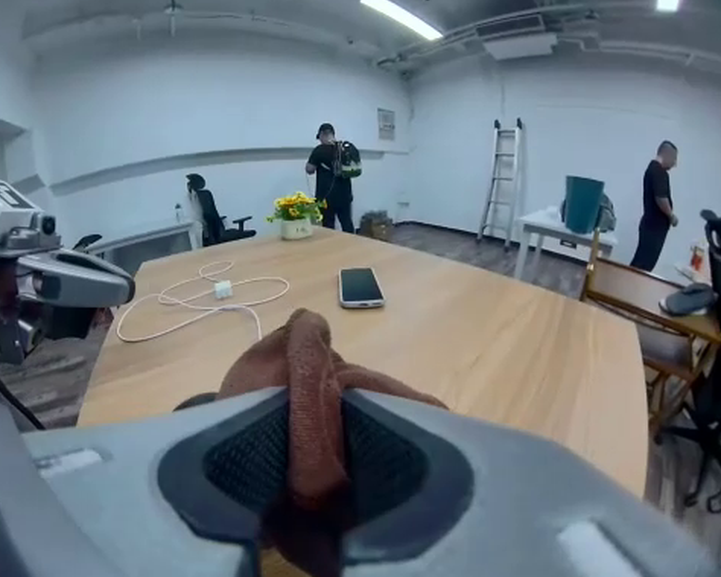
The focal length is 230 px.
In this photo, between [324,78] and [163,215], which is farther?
[324,78]

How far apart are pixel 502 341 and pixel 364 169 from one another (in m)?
3.839

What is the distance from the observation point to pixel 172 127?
1.674 metres

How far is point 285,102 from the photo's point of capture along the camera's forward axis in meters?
2.370

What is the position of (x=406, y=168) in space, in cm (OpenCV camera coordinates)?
(95.8, -231.2, 415.8)

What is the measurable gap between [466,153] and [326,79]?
8.098 feet

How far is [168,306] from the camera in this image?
377mm

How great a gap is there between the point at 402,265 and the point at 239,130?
113.95 inches

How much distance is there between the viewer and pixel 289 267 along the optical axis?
1.917 ft

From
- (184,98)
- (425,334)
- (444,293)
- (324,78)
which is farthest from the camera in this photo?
(324,78)

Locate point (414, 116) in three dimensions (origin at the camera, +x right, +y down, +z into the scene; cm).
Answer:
(112.9, -320.5, 371.1)

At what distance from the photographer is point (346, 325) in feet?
1.163

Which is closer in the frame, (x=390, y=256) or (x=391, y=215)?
(x=390, y=256)

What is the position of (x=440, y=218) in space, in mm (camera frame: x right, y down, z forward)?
(1488, -1259, 4082)

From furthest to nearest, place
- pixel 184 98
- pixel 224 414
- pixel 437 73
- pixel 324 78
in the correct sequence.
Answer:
pixel 437 73, pixel 324 78, pixel 184 98, pixel 224 414

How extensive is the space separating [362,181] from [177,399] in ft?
12.916

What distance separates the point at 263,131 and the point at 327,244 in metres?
2.659

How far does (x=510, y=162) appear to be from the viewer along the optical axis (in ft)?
9.525

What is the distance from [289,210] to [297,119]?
8.991ft

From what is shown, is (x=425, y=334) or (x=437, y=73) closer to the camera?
(x=425, y=334)

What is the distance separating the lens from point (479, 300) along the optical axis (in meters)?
0.423

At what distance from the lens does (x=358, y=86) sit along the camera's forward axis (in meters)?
2.889

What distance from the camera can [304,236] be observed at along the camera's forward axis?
86.5 cm
